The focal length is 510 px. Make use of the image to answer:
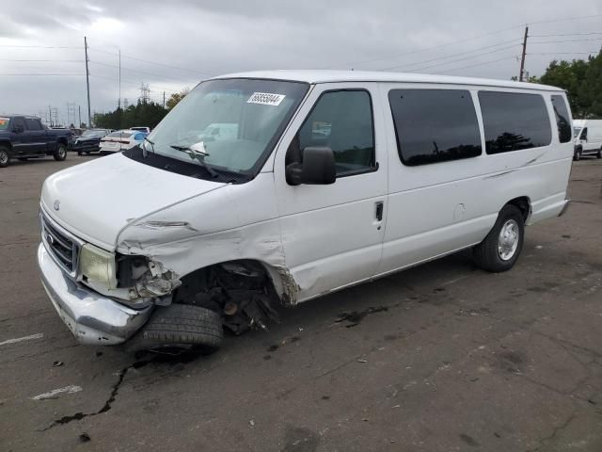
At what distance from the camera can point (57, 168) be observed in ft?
64.4

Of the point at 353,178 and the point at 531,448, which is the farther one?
the point at 353,178

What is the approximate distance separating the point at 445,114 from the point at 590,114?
4632cm

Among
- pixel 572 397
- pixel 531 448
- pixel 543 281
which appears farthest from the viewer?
pixel 543 281

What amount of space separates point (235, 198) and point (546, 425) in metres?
2.36

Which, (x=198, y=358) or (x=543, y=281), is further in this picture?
(x=543, y=281)

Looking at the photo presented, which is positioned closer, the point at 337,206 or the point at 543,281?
the point at 337,206

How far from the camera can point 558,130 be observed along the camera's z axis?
6.22m

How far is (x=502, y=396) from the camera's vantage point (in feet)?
11.0

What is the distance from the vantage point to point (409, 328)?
4371mm

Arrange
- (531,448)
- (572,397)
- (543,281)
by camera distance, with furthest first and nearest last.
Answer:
(543,281), (572,397), (531,448)

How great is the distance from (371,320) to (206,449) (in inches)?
82.9

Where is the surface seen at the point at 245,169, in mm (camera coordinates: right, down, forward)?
(-373, -380, 3449)

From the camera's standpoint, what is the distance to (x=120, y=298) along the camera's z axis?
3088 millimetres

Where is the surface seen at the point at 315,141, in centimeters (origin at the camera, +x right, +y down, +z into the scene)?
(11, -62, 372)

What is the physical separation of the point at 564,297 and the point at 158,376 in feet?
13.3

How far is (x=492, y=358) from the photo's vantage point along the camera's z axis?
387cm

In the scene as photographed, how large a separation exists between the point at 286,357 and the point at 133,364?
1.11m

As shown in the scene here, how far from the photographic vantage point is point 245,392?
3328 millimetres

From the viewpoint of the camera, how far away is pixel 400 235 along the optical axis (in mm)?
4418

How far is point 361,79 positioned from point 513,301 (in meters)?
2.71

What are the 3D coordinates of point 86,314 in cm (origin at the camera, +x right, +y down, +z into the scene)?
(-129, 53, 305)

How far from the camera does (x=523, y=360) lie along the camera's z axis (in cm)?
385
